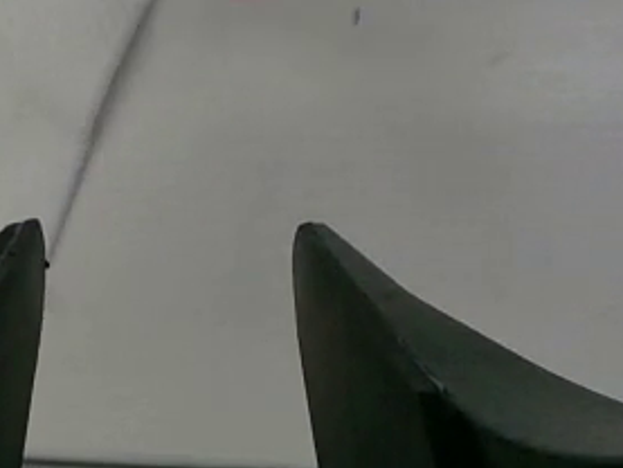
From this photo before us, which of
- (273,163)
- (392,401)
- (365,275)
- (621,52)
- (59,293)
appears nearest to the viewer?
(392,401)

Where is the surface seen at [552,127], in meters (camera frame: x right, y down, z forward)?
(0.071, -0.032, 0.275)

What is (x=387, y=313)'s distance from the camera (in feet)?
0.343

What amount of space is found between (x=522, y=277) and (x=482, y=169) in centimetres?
3.8

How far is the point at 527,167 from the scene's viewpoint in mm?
280

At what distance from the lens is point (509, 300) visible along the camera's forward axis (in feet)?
0.980

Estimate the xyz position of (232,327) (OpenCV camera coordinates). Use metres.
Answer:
(-0.028, 0.032, 0.313)

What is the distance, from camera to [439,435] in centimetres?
7.3

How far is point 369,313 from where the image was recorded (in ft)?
0.342

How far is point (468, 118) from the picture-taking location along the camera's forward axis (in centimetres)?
27.6

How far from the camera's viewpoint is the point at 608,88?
10.58 inches

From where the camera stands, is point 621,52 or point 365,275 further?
point 621,52

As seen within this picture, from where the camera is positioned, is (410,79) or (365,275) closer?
(365,275)

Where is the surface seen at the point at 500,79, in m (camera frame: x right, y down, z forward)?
(0.055, -0.046, 0.270)

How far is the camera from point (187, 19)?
0.887 ft

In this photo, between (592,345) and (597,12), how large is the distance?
107 millimetres

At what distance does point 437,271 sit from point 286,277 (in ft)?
0.160

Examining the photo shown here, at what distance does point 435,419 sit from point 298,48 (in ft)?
0.686

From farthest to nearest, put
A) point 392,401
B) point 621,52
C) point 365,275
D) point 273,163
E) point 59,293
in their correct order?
point 59,293, point 273,163, point 621,52, point 365,275, point 392,401

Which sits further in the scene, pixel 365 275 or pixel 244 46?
pixel 244 46

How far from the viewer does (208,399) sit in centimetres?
32.6

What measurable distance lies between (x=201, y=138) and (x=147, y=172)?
0.074 ft

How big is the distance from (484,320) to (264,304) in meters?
0.072
